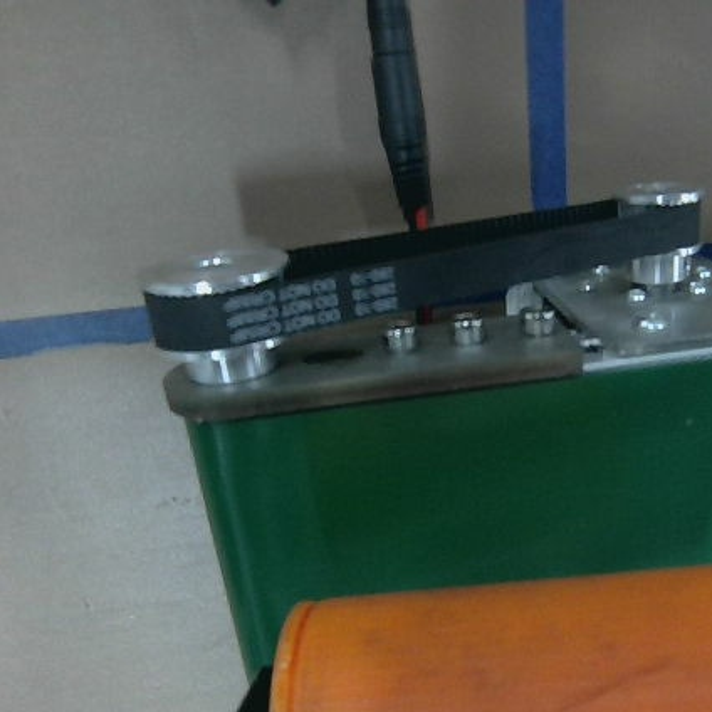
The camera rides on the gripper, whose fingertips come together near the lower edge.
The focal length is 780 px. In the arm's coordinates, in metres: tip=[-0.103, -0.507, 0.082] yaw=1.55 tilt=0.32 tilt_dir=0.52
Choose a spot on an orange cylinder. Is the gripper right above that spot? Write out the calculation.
Orange cylinder: at (610, 689)
Where the gripper would land: (450, 481)
Offset right in the image ≈ 0.006 m
Offset up in the image ≈ 0.027 m (measured in the arm's xy plane; from this camera angle, the point appears below the landing spot)
Image right, in the arm's axes = (cos(yaw), sin(yaw)) = (cos(1.55), sin(1.55)) = (0.021, 1.000)
Image up, in the arm's axes = (-sin(yaw), cos(yaw)) = (-1.000, 0.021)
Move = offset right × image right + offset up × image up = 0.006 × (0.021, 1.000) + 0.027 × (-1.000, 0.021) = (-0.027, 0.007) m
Goal = tip + move = (-0.103, -0.507) + (-0.027, 0.007) = (-0.130, -0.500) m
Length of the move = √((-0.027)² + 0.007²) = 0.028 m
Lined up (within 0.02 m)? 0.028 ≥ 0.02, so no
